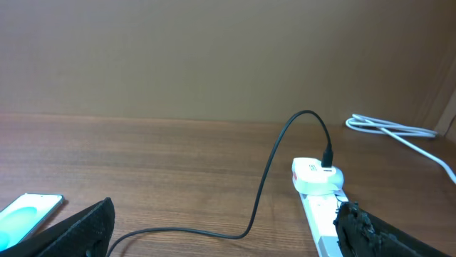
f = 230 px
**Question:** From the camera's perspective on the wrist, up or down to point at the phone?
**Answer:** down

**Question:** How far should the end effector advance along its axis to be level with the phone? I need it in centimeters.
**Answer:** ~16.4 cm

**Question:** Could you work out how far sideways the hand needs to shift to line up with the phone? I need it in centimeters.
**Answer:** left: 27.9 cm

